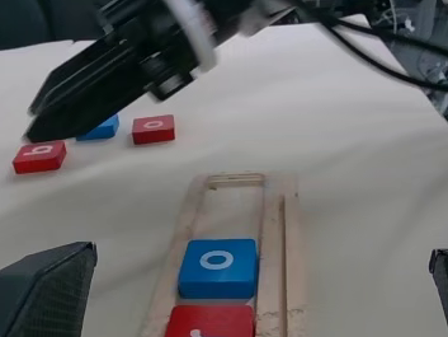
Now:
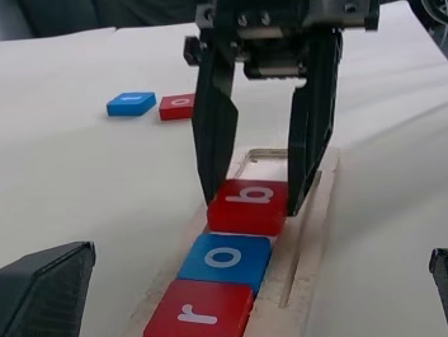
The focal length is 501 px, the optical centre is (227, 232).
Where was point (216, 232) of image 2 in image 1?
moved
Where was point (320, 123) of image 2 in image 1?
moved
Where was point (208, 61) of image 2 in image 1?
moved
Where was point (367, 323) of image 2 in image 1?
out of view
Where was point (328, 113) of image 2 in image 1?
moved
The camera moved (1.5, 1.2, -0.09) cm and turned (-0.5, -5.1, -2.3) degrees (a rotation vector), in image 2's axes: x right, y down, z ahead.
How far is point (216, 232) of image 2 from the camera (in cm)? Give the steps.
Same point in image 1: it moved, so can't triangulate
Estimated depth ≈ 21.0 cm
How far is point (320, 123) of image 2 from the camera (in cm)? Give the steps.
Same point in image 1: it moved, so can't triangulate
Estimated depth ≈ 20.6 cm
